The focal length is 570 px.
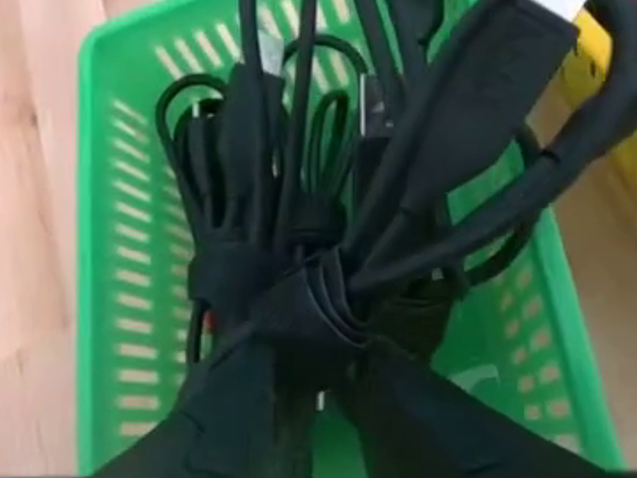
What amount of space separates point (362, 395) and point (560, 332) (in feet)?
0.127

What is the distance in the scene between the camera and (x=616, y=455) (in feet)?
0.334

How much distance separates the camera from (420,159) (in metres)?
0.095

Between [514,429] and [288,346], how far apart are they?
4.2cm

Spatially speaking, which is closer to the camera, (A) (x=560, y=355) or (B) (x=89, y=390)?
(A) (x=560, y=355)

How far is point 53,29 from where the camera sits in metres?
0.261

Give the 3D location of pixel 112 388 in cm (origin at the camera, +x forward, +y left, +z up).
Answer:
(13.8, 5.2, -3.8)

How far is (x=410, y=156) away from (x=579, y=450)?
0.201ft

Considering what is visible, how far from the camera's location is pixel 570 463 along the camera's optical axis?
2.54 inches

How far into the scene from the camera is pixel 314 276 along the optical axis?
102mm

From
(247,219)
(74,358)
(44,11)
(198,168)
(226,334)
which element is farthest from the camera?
(44,11)

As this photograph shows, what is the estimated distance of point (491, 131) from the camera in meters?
0.093

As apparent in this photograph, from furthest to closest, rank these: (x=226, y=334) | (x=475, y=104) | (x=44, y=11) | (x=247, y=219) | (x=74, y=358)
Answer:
(x=44, y=11)
(x=74, y=358)
(x=247, y=219)
(x=226, y=334)
(x=475, y=104)

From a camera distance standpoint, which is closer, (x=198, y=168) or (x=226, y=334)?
(x=226, y=334)

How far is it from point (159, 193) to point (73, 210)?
0.240ft

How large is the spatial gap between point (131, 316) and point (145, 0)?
0.161 m

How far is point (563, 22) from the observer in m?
0.088

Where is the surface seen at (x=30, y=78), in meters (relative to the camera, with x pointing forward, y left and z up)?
(0.256, 0.134, 0.075)

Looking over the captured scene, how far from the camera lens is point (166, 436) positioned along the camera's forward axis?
0.209ft

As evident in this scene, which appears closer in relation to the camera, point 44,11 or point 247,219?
point 247,219

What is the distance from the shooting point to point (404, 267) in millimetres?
96

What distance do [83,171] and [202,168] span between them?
0.108ft

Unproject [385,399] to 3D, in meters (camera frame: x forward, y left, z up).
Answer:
(0.088, -0.010, -0.025)
